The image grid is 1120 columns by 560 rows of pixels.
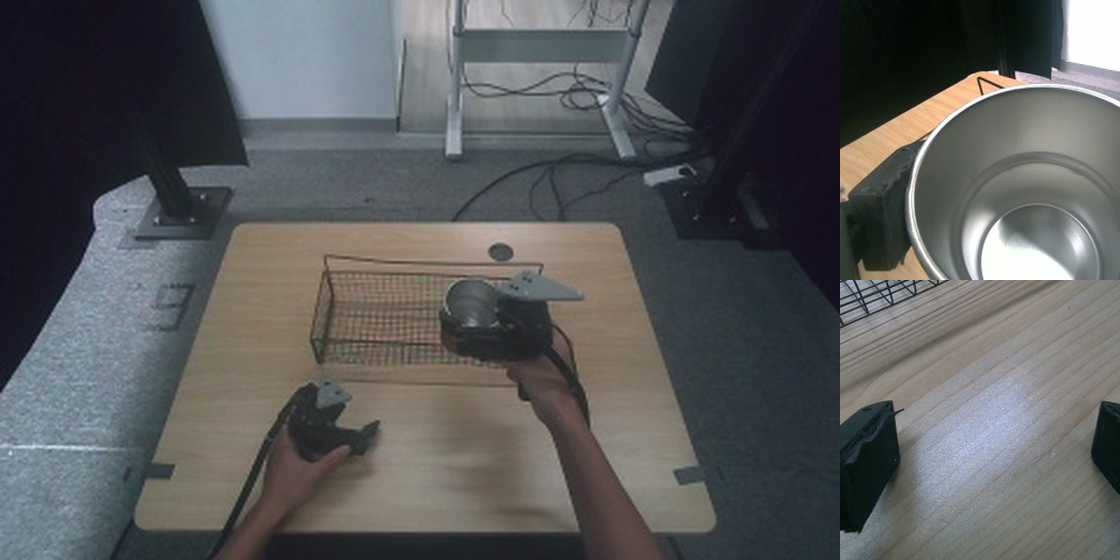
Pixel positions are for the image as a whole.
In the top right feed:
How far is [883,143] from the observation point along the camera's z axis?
499 millimetres

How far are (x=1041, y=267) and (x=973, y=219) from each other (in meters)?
0.033

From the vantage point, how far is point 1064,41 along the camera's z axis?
1.895 metres

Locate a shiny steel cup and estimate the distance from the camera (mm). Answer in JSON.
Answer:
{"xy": [1049, 187], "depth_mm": 113}

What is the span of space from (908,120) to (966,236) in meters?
0.479

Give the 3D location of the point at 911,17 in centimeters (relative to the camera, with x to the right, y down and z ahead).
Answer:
(-31.9, -57.9, 124.2)

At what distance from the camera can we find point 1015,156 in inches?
4.27

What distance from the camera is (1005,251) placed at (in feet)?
0.340

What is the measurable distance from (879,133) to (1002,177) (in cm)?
46.7

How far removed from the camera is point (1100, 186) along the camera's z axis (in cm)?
9.5

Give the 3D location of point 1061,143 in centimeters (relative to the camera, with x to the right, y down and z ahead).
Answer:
(3.4, 0.2, 10.1)

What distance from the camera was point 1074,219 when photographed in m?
0.108

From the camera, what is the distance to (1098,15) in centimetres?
162.2

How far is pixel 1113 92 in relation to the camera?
1.685m

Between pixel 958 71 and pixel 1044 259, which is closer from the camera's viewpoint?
pixel 1044 259

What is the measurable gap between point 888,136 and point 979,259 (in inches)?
17.96

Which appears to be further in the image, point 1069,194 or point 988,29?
point 988,29

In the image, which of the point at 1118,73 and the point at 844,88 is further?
the point at 1118,73
